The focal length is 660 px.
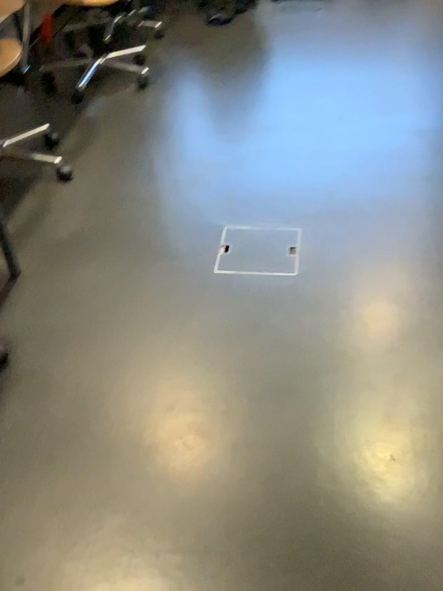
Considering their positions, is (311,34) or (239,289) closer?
(239,289)

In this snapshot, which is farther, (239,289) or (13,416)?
(239,289)

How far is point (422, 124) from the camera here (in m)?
3.04

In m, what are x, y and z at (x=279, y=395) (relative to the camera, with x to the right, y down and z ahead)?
(0.16, 0.27, 1.78)

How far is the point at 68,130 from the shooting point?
3183 millimetres

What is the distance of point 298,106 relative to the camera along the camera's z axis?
3.26 m

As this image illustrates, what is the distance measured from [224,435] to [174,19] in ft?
11.9

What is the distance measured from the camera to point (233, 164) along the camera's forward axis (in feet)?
9.27

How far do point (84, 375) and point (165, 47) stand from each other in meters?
2.80

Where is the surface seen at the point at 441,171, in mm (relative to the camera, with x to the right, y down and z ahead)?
(903, -509, 2699)

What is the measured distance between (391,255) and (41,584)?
1502mm

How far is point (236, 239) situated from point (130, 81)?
167 cm

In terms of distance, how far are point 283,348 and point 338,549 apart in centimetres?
65

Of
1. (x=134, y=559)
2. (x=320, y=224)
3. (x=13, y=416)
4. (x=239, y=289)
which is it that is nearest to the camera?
(x=134, y=559)

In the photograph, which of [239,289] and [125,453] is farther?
[239,289]

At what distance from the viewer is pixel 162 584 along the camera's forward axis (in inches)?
54.3

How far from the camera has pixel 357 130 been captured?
3.02 m

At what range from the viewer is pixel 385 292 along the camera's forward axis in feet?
6.88

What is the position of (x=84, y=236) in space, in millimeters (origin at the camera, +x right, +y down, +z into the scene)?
(-503, -216, 2456)

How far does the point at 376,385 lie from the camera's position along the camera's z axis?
5.86ft

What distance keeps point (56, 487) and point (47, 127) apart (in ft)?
6.71

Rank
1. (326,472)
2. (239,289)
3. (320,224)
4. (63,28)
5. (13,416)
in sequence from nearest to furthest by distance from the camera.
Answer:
(326,472), (13,416), (239,289), (320,224), (63,28)

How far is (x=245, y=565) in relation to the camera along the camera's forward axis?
140 centimetres
